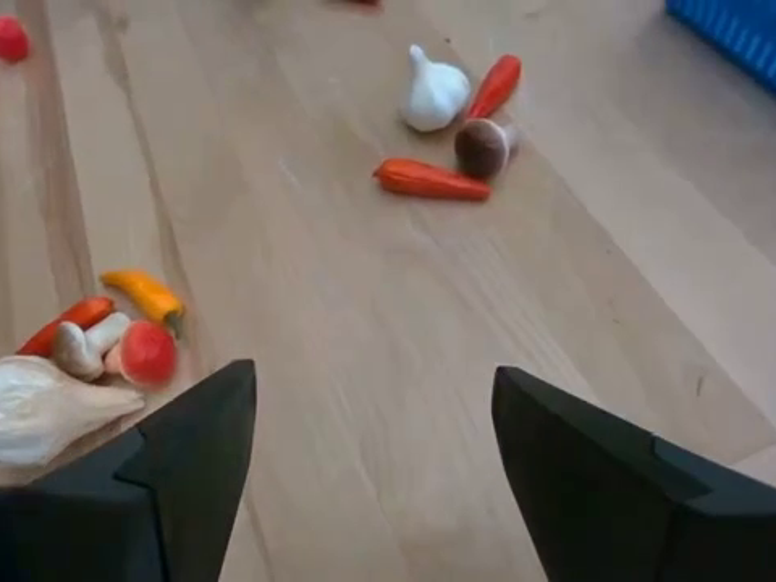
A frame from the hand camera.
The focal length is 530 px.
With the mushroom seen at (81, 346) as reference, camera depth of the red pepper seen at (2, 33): farther.
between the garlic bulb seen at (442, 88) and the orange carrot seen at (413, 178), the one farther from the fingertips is the garlic bulb.
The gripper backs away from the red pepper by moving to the right.
